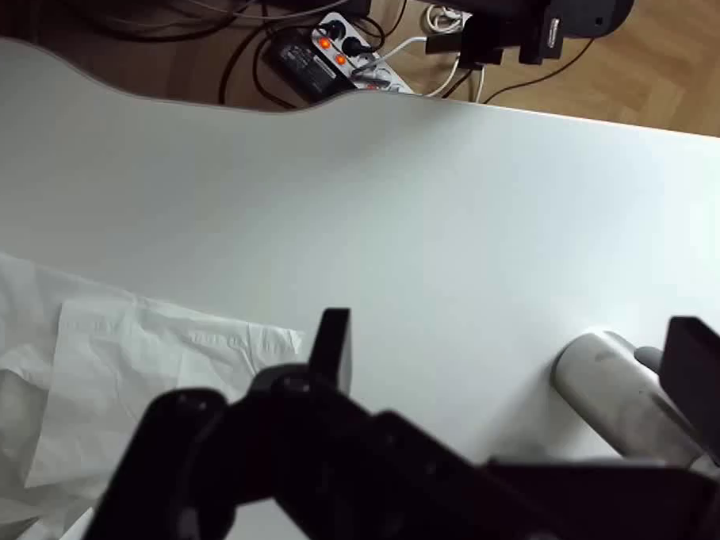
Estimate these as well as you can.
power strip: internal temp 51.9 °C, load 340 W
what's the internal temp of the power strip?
51.9 °C
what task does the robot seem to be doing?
possibly reaching for or handling an object on the table
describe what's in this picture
A dark gripper is over a white tabletop with a silver-grey cylinder on the right and crumpled white sheet material on the left, with a power strip and cables on the wooden floor beyond the edge.
What's the z-distance of the white table at column 430, row 209 from the camera?
Estimated at 55.3cm.
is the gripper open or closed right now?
looks open
